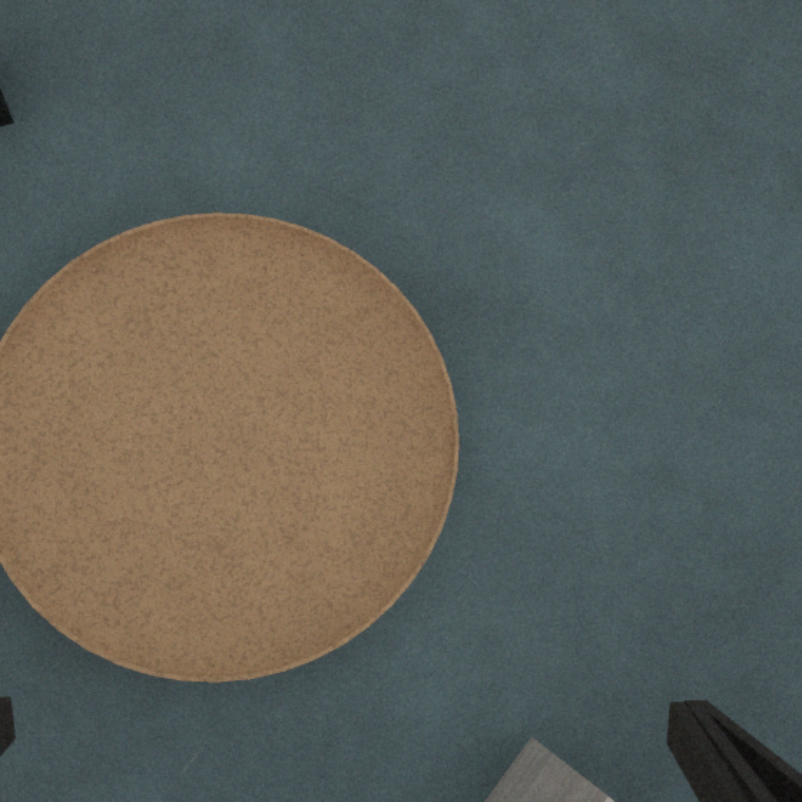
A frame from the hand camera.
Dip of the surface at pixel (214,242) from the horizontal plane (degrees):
26
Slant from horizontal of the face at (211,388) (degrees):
0
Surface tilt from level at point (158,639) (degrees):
24
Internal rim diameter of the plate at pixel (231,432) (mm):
156
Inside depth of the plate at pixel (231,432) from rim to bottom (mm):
13
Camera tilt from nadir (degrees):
15
